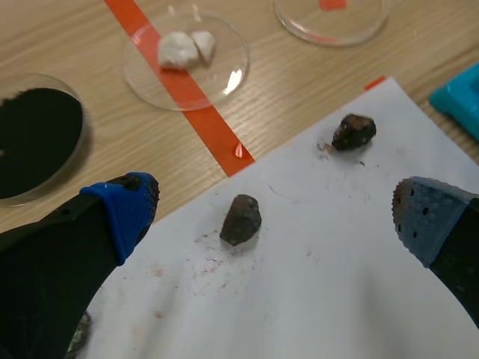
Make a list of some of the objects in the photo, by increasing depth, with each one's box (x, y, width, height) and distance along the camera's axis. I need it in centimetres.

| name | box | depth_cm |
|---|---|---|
| blue plastic object | [80, 172, 79, 94] | 9.5 |
| dark brown rock | [65, 312, 26, 47] | 13.9 |
| dark brown rock | [220, 194, 42, 52] | 14.9 |
| white paper sheet | [83, 79, 396, 280] | 16.0 |
| dark brown rock | [332, 114, 44, 37] | 17.0 |
| black powder | [0, 88, 83, 112] | 18.9 |
| orange tape strip | [105, 0, 149, 177] | 19.3 |
| white rock | [158, 31, 41, 39] | 20.1 |
| clear glass dish | [0, 74, 91, 132] | 20.2 |
| clear glass dish | [123, 5, 126, 106] | 20.4 |
| white rock | [192, 31, 24, 34] | 20.6 |
| clear glass dish | [275, 0, 113, 46] | 22.7 |

